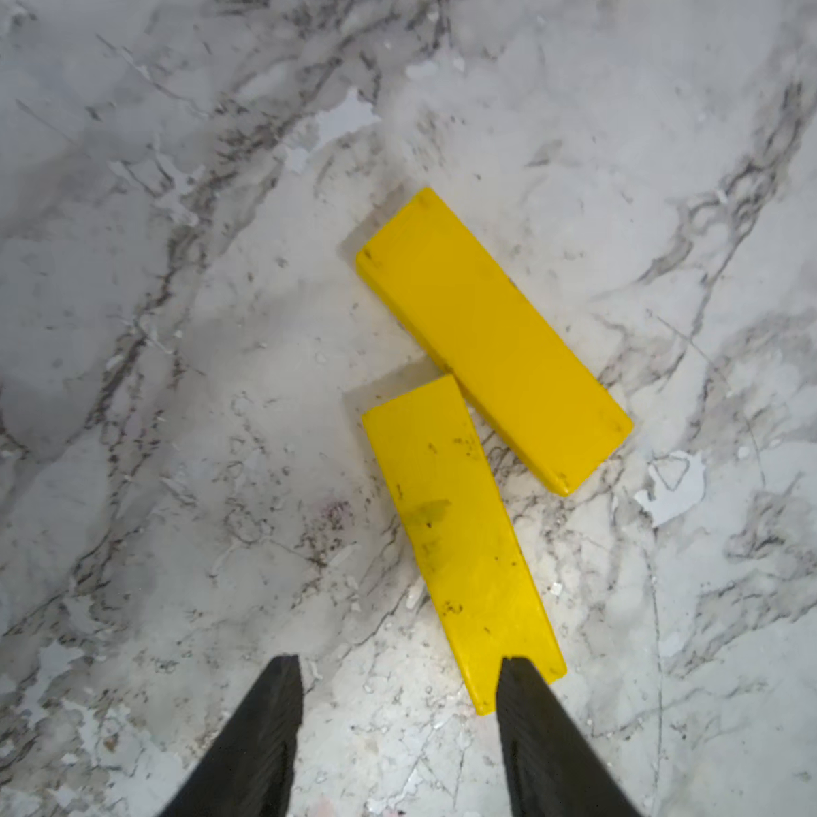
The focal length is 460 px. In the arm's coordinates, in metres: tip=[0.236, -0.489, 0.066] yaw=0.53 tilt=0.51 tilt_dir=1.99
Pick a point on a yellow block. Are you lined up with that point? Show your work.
Yellow block: at (422, 435)
Going straight down, the gripper lands at: (384, 586)
Error right in the picture ≈ 0.010 m
Error up in the picture ≈ 0.046 m
Picture right, in the arm's axes = (cos(yaw), sin(yaw)) = (cos(0.53), sin(0.53)) = (0.863, 0.506)
Picture up, in the arm's axes = (-sin(yaw), cos(yaw)) = (-0.506, 0.863)
Move = error right * picture right + error up * picture up = 0.010 * (0.863, 0.506) + 0.046 * (-0.506, 0.863) = (-0.015, 0.045) m
Target = tip + move = (0.236, -0.489) + (-0.015, 0.045) = (0.221, -0.444) m
Length of the move = sqrt((-0.015)^2 + 0.045^2) = 0.047 m
Lined up (within 0.02 m)? 0.047 >= 0.02, so no
